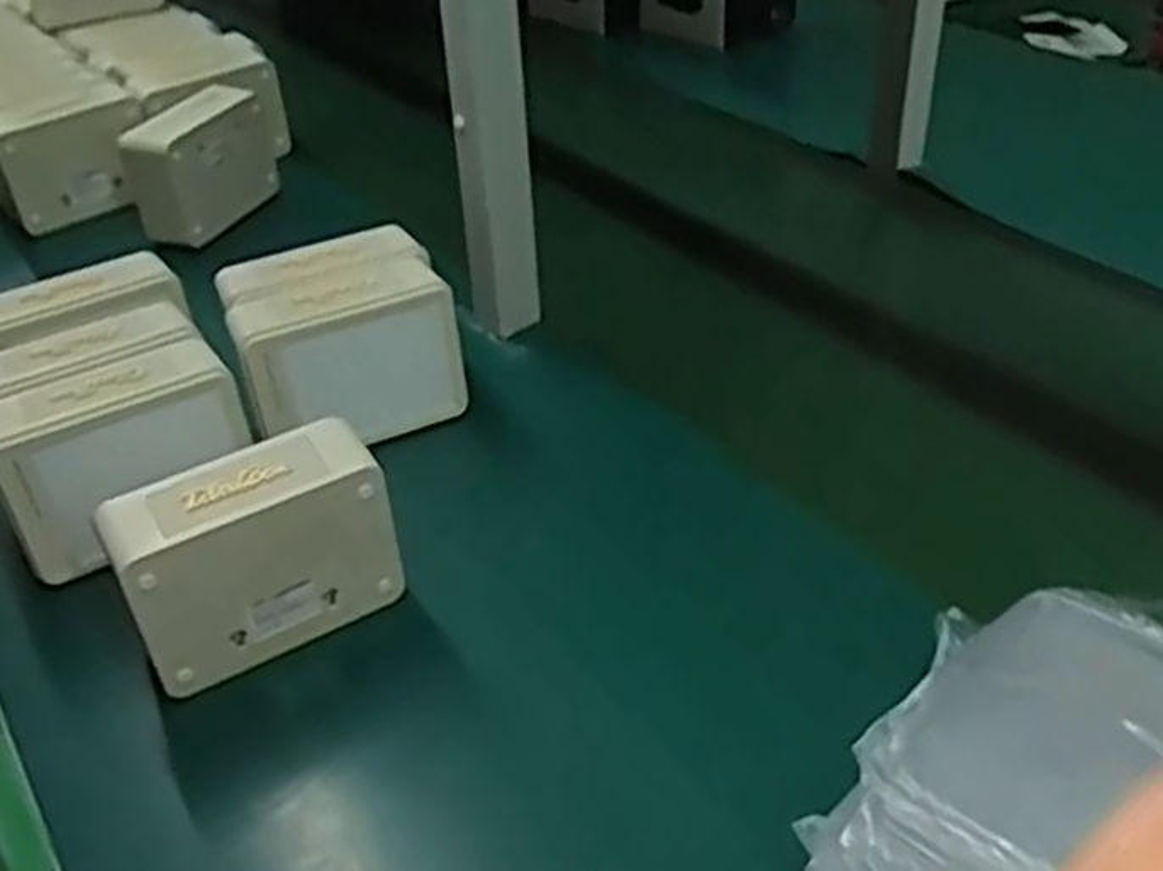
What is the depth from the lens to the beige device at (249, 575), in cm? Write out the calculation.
Opposite edges: (126, 603), (389, 496)
True size across the line of sight ≈ 15.3 cm
Size in pixels = sqrt((389 - 126)^2 + (603 - 496)^2) = 284 px
Focal length ≈ 1130 px
Depth = focal length * true size / size in pixels = 1130 * 15.3 / 284 = 60.9 cm
